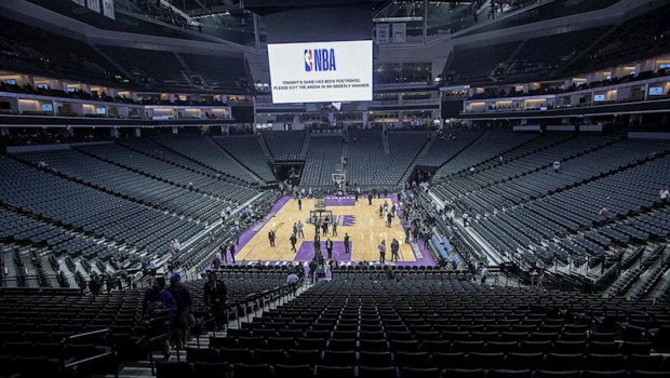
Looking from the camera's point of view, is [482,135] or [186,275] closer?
[186,275]

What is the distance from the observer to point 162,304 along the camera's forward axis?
620 cm

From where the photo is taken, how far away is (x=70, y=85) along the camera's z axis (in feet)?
118

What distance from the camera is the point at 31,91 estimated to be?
27797 millimetres

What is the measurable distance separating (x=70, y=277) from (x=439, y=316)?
14.7m

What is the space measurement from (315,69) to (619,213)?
2622 centimetres

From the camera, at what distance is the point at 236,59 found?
2136 inches

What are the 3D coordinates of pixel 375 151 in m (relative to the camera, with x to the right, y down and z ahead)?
(5.53, -5.09, 49.91)

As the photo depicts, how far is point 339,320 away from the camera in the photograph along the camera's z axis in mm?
7492

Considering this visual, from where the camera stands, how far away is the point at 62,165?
1051 inches

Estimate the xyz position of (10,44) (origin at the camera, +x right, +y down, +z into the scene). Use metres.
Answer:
(-26.32, -11.69, 29.62)

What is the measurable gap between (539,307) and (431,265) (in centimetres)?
1255

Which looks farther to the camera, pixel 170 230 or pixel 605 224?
pixel 170 230

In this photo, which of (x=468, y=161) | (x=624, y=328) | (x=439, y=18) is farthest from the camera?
(x=439, y=18)

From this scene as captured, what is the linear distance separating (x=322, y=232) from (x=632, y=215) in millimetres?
18512

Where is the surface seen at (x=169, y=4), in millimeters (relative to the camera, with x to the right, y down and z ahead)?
(-16380, -18194, 36094)

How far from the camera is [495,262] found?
1844 cm

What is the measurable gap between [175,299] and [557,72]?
1694 inches

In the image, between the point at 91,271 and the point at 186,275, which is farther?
the point at 186,275

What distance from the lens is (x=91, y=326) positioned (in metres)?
6.38

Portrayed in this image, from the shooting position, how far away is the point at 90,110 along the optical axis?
35.8 metres

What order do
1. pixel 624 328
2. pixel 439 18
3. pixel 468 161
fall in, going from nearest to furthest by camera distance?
pixel 624 328
pixel 468 161
pixel 439 18

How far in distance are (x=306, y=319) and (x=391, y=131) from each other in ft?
160
